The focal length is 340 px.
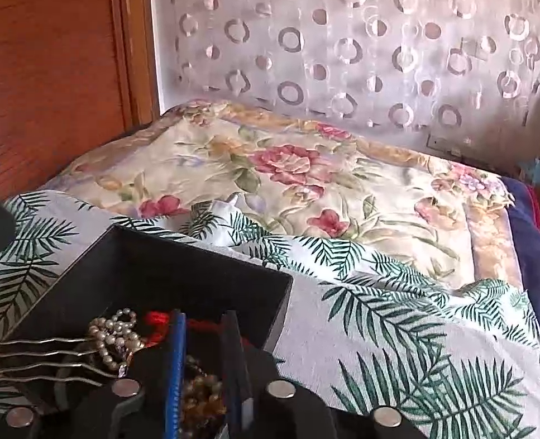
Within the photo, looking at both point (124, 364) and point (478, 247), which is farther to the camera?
point (478, 247)

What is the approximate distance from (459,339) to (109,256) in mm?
268

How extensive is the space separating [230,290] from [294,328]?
60mm

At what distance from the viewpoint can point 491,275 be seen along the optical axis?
2.264ft

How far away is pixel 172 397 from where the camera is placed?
2.84 inches

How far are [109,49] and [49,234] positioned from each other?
3.323ft

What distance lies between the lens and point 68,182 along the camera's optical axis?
77.5 cm

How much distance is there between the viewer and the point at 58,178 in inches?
31.69

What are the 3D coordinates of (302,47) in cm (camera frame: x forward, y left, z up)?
(175.7, -22.0, 95.8)

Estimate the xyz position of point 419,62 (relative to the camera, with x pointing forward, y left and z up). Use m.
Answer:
(1.593, -0.835, 0.833)

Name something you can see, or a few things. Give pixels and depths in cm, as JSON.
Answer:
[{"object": "palm-leaf printed sheet", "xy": [399, 335], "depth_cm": 23.1}]

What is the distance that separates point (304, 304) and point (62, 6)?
1.080 m

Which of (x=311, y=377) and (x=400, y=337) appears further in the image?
(x=400, y=337)

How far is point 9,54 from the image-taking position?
648 millimetres

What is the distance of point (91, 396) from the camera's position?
0.210ft

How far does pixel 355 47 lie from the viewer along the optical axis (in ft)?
5.474

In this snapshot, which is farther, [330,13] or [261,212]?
[330,13]

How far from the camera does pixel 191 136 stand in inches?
43.90
